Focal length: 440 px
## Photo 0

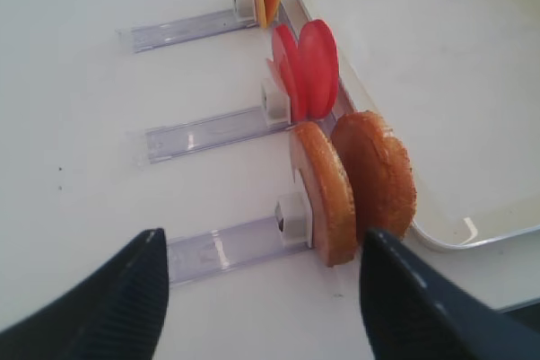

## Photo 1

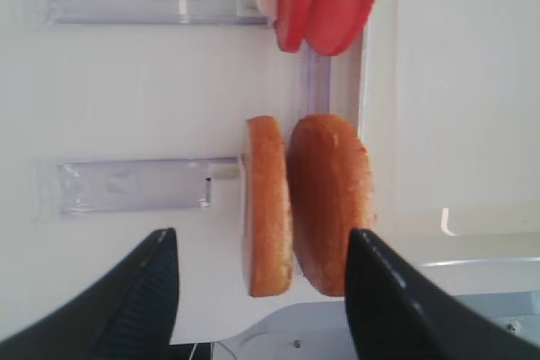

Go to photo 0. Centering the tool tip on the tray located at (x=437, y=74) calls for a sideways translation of 17 centimetres to the right.
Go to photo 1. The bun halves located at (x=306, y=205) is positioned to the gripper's right.
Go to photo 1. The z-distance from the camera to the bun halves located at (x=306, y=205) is 23 centimetres.
